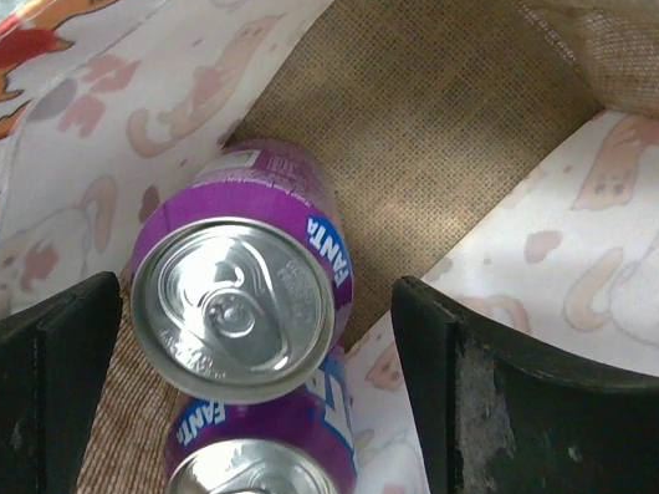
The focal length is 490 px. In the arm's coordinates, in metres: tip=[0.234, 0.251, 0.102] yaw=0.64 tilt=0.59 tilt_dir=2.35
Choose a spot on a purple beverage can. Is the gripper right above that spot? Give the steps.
Purple beverage can: at (269, 464)
Spot straight below the gripper: (264, 280)
Gap right in the picture ≈ 0.004 m
Gap up in the picture ≈ -0.048 m
Picture right, in the arm's axes = (cos(yaw), sin(yaw)) = (cos(0.64), sin(0.64)) = (0.802, 0.597)
Picture up, in the arm's axes = (-sin(yaw), cos(yaw)) = (-0.597, 0.802)
Move = gap right × picture right + gap up × picture up = 0.004 × (0.802, 0.597) + (-0.048) × (-0.597, 0.802) = (0.032, -0.036) m
Goal = tip + move = (0.234, 0.251) + (0.032, -0.036) = (0.266, 0.215) m
Length of the move = √(0.032² + (-0.036)²) = 0.048 m
Lined up (within 0.02 m)? 0.048 ≥ 0.02, so no
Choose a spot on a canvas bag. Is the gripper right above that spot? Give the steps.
Canvas bag: at (468, 72)
Spot straight below the gripper: (264, 280)
Gap right in the picture ≈ 0.077 m
Gap up in the picture ≈ 0.062 m
Picture right, in the arm's axes = (cos(yaw), sin(yaw)) = (cos(0.64), sin(0.64)) = (0.802, 0.597)
Picture up, in the arm's axes = (-sin(yaw), cos(yaw)) = (-0.597, 0.802)
Move = gap right × picture right + gap up × picture up = 0.077 × (0.802, 0.597) + 0.062 × (-0.597, 0.802) = (0.025, 0.096) m
Goal = tip + move = (0.234, 0.251) + (0.025, 0.096) = (0.259, 0.347) m
Length of the move = √(0.025² + 0.096²) = 0.099 m
Lined up (within 0.02 m)? 0.099 ≥ 0.02, so no
